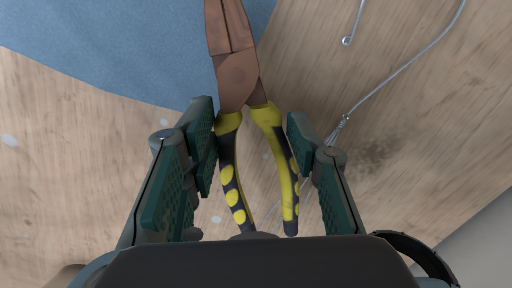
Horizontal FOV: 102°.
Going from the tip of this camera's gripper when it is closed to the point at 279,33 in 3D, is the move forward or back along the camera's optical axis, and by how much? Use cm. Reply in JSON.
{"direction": "forward", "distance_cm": 3.2}

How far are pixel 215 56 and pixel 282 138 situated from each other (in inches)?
2.57

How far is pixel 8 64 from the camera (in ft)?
0.57

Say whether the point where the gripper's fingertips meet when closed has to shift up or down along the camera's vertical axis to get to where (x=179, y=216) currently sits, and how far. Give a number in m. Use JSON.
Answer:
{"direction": "down", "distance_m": 0.035}

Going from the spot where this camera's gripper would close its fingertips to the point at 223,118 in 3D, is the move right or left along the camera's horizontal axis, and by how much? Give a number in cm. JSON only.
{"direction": "left", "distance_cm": 1.8}

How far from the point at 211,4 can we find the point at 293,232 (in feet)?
0.58

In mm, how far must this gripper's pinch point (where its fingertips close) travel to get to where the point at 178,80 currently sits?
95

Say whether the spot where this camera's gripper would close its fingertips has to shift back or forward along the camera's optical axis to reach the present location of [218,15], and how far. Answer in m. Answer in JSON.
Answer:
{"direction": "back", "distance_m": 0.026}

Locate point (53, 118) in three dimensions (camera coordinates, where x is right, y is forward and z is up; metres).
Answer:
(-0.193, 0.199, 0.024)

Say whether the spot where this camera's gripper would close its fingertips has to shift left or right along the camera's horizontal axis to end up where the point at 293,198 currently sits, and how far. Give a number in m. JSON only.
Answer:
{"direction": "right", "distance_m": 0.032}

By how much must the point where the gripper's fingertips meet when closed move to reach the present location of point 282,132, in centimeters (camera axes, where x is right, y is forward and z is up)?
(2.0, 0.6, 0.3)

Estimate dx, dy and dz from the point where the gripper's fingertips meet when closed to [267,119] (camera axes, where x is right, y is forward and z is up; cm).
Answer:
(1.0, -0.1, 1.1)

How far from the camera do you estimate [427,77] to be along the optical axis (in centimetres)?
18.3

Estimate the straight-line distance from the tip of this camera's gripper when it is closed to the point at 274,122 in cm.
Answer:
1.7

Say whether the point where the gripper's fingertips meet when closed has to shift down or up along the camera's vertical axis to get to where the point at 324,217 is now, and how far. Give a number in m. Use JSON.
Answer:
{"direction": "down", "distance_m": 0.035}

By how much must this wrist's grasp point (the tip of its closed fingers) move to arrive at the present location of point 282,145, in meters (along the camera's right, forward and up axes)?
(0.021, 0.009, -0.005)

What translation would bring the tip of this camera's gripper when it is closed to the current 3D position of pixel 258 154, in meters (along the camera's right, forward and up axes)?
(0.005, 0.088, -0.015)

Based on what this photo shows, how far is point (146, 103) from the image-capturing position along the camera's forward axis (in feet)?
0.63

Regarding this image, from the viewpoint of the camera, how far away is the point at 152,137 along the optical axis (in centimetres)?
8.9
